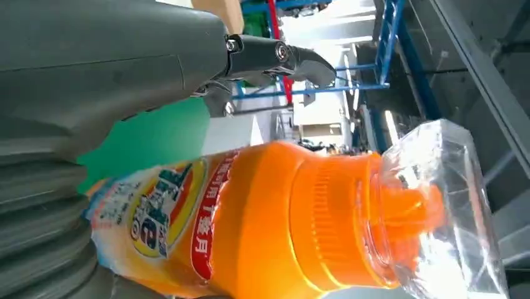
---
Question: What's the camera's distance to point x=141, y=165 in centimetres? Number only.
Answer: 61.3

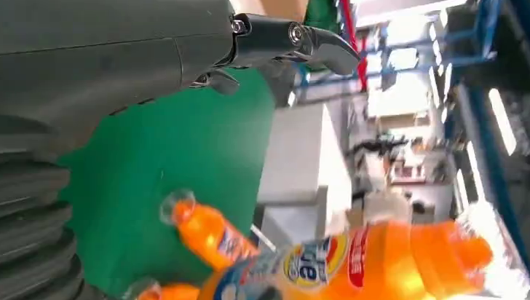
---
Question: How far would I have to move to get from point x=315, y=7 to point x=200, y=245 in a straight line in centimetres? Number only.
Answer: 245.6

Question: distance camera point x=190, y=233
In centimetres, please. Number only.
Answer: 50.3

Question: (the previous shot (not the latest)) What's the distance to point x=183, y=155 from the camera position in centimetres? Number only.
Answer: 81.6

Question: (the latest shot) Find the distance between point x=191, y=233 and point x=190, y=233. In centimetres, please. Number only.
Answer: 0.1

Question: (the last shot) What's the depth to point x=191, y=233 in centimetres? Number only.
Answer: 50.3

